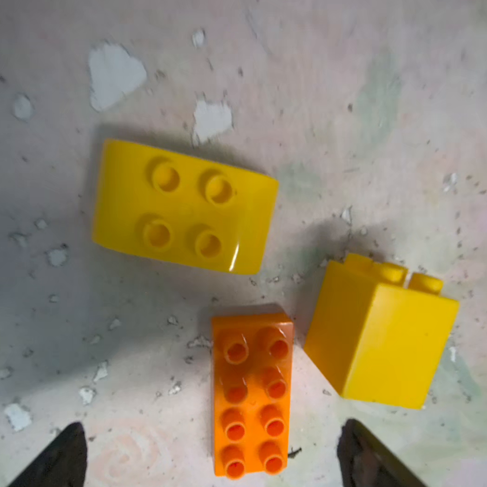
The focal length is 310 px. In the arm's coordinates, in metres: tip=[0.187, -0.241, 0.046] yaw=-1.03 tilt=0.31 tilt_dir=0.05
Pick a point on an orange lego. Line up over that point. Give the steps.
Orange lego: pixel (252, 339)
Where the gripper would land: (196, 365)
Error right in the picture ≈ 0.021 m
Error up in the picture ≈ 0.013 m
Picture right, in the arm's axes = (cos(yaw), sin(yaw)) = (cos(-1.03), sin(-1.03)) = (0.515, -0.857)
Picture up, in the arm's axes = (-sin(yaw), cos(yaw)) = (0.857, 0.515)
Move = error right · picture right + error up · picture up = 0.021 · (0.515, -0.857) + 0.013 · (0.857, 0.515) = (0.022, -0.011) m
Target = tip + move = (0.187, -0.241) + (0.022, -0.011) = (0.209, -0.252) m
Distance to move = √(0.022² + (-0.011)²) = 0.025 m
Lined up to begin with (within 0.02 m)? 0.025 ≥ 0.02, so no
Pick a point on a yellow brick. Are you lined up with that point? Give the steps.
Yellow brick: pixel (184, 210)
Where the gripper would land: (196, 365)
Error right in the picture ≈ -0.006 m
Error up in the picture ≈ 0.061 m
Picture right, in the arm's axes = (cos(yaw), sin(yaw)) = (cos(-1.03), sin(-1.03)) = (0.515, -0.857)
Picture up, in the arm's axes = (-sin(yaw), cos(yaw)) = (0.857, 0.515)
Move = error right · picture right + error up · picture up = -0.006 · (0.515, -0.857) + 0.061 · (0.857, 0.515) = (0.049, 0.037) m
Target = tip + move = (0.187, -0.241) + (0.049, 0.037) = (0.236, -0.204) m
Distance to move = √(0.049² + 0.037²) = 0.061 m
Lined up (within 0.02 m)? 0.061 ≥ 0.02, so no
